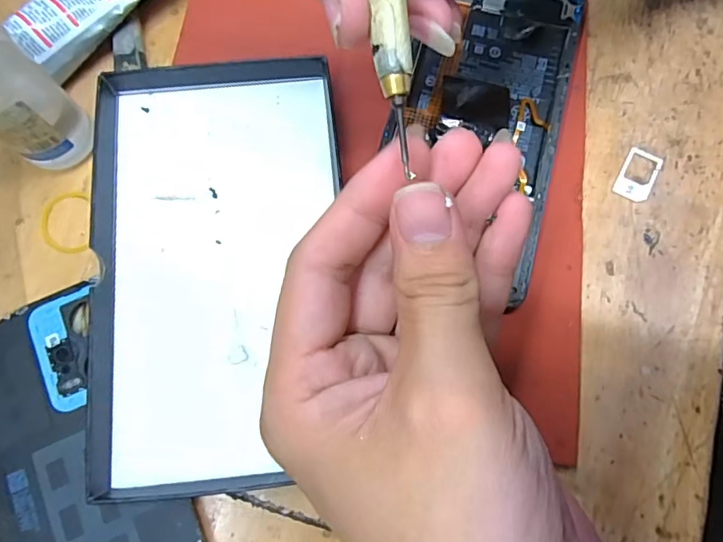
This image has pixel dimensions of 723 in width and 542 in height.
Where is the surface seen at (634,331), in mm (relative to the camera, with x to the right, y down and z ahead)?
(117, 26, 219)

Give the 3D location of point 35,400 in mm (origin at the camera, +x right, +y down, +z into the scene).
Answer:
(-132, 52, 203)

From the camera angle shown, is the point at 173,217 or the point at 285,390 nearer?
the point at 285,390

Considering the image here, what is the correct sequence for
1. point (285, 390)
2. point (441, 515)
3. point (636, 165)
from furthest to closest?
point (636, 165) > point (285, 390) > point (441, 515)

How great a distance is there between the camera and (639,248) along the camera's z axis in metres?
0.227

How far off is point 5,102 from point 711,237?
0.298 metres

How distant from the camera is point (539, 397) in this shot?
207 millimetres

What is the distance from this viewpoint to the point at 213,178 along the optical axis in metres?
0.223

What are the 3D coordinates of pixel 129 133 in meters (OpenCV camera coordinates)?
(-0.107, -0.064, 0.228)

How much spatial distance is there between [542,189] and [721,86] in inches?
4.50

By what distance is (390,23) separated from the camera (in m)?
0.125

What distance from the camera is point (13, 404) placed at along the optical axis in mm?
203

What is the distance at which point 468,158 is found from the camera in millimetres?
148

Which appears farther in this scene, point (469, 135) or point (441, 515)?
point (469, 135)

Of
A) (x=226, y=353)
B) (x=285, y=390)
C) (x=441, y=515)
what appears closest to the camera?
(x=441, y=515)

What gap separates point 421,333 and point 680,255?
164 mm

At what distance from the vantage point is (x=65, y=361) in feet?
0.680

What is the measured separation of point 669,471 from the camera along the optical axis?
206mm

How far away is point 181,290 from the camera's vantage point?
0.213 m

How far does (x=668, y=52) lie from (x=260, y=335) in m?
0.242

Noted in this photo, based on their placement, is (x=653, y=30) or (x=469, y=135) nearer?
(x=469, y=135)

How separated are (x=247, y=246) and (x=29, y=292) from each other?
99 mm

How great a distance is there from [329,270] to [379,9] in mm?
70
